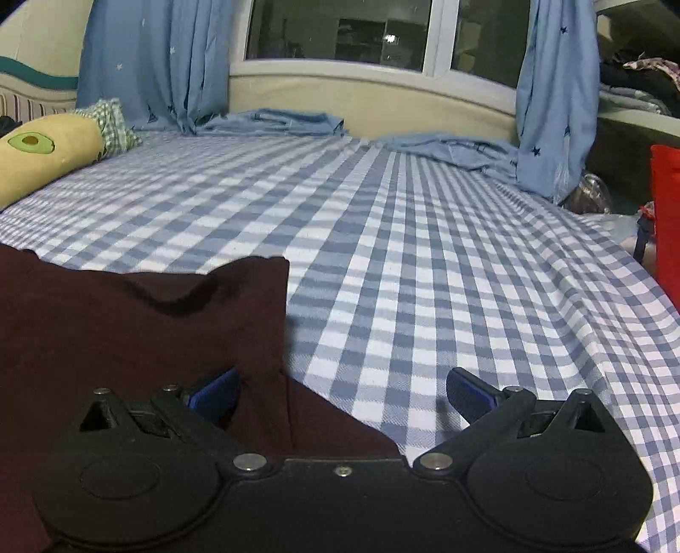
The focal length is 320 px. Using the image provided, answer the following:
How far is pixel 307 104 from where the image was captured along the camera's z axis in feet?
3.581

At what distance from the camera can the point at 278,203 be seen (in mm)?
407

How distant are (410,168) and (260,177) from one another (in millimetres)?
382

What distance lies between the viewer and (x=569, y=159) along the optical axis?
704 millimetres

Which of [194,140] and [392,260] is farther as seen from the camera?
[194,140]

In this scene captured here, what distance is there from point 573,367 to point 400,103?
1.151 metres

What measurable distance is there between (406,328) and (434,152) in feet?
2.924

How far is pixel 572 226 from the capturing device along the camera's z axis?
535 millimetres

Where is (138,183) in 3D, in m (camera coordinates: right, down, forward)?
(-0.370, -0.196, 0.460)

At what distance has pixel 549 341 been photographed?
0.226 metres

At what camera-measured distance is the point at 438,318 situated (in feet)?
0.777

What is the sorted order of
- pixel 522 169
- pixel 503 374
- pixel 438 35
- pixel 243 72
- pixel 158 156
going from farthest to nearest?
pixel 243 72 → pixel 438 35 → pixel 522 169 → pixel 158 156 → pixel 503 374

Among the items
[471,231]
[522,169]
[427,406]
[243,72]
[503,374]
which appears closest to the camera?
[427,406]

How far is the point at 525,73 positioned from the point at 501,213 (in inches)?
27.89

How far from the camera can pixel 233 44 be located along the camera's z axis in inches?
39.00

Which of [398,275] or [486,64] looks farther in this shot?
[486,64]

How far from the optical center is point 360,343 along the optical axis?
205 millimetres

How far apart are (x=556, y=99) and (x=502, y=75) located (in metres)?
0.379

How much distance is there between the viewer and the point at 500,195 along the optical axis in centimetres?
63.6

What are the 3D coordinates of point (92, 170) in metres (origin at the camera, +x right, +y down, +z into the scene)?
(-0.646, -0.313, 0.573)

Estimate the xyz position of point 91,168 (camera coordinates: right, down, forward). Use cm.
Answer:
(-67.4, -33.2, 59.5)

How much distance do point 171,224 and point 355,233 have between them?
217mm
